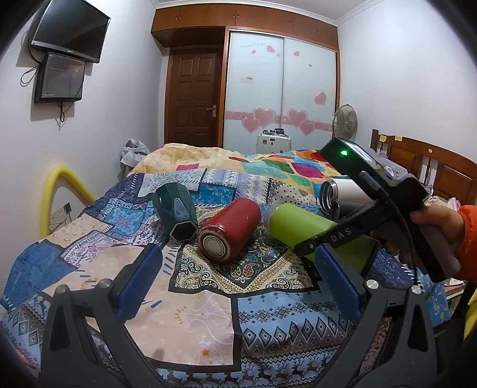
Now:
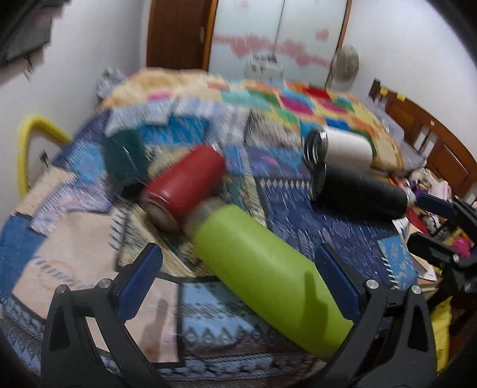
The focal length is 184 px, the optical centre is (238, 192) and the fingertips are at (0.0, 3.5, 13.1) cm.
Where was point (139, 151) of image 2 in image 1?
[188, 200]
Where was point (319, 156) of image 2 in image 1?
[332, 202]
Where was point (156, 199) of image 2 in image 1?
[214, 229]
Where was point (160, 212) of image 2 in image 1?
[216, 242]
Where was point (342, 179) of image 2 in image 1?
[353, 211]
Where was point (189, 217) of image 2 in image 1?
[239, 249]
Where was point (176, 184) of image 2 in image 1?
[228, 221]
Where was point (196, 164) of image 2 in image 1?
[240, 208]
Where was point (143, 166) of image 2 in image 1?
[192, 212]
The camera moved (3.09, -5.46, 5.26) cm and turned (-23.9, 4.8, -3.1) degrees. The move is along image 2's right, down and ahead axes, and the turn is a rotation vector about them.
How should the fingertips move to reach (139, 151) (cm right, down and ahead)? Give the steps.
Match in image 1: (188, 200)
Lens distortion: too large to triangulate
Estimated depth ≈ 22.3 cm
Right of the camera ≈ -13.6 cm
Down from the camera ≈ -5.7 cm
Offset = (right, down, depth) - fingertips = (-13.6, -5.7, 22.3) - (0.0, 3.5, 13.1) = (-13.6, -9.2, 9.2) cm
If I closed now, would that point be between the fingertips? no
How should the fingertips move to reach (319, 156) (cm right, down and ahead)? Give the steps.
Match in image 1: (332, 202)
Lens distortion: too large to triangulate
Estimated depth ≈ 29.6 cm
Right of the camera ≈ 14.3 cm
Down from the camera ≈ -6.4 cm
Offset = (right, down, depth) - fingertips = (14.3, -6.4, 29.6) - (0.0, 3.5, 13.1) = (14.3, -9.9, 16.5) cm
If I closed now, would that point be between the fingertips? no
